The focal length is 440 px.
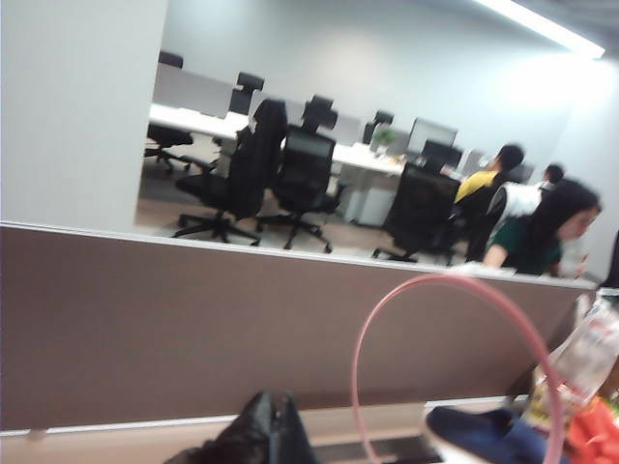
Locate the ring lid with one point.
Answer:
(359,358)

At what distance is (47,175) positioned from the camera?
183.2 cm

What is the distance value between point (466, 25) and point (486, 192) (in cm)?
293.2

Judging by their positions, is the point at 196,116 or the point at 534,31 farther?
the point at 534,31

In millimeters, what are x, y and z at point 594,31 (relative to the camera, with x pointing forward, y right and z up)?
(5191, 3271, 2391)

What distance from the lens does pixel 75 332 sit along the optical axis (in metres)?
0.603

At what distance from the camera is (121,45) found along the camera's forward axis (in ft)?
6.354

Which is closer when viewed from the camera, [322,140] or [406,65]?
[322,140]

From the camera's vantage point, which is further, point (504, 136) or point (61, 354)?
point (504, 136)

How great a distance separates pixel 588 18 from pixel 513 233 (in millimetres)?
4373

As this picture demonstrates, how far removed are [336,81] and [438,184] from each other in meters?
2.838

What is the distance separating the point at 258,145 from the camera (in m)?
2.861

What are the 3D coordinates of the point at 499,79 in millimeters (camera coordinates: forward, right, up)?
(5615, 2311, 1956)

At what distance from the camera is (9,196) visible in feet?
5.606

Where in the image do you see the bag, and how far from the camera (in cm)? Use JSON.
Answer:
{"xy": [261, 430], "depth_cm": 8.2}

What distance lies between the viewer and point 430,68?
5691mm

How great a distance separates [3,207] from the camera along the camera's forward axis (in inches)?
67.07

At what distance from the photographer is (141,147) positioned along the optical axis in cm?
223.0

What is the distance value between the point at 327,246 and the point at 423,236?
2.752 feet
